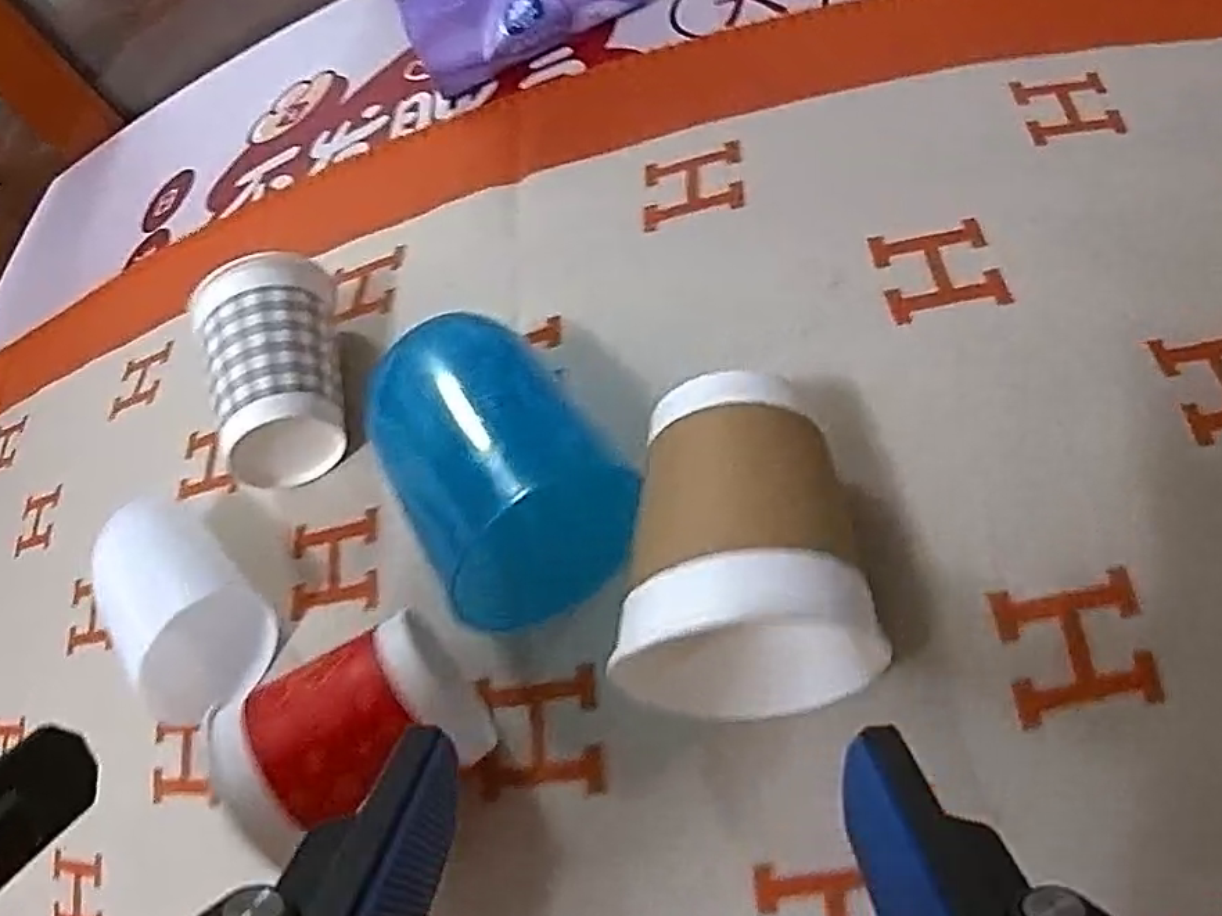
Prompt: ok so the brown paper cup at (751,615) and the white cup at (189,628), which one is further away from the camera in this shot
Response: The white cup

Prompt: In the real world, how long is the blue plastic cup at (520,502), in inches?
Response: 4.4 in

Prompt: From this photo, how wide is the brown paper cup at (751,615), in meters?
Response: 0.060 m

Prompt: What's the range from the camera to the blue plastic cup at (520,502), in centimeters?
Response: 23.7 cm

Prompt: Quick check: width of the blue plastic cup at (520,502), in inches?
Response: 2.6 in

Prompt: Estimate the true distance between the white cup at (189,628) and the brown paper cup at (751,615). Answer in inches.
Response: 8.5 in

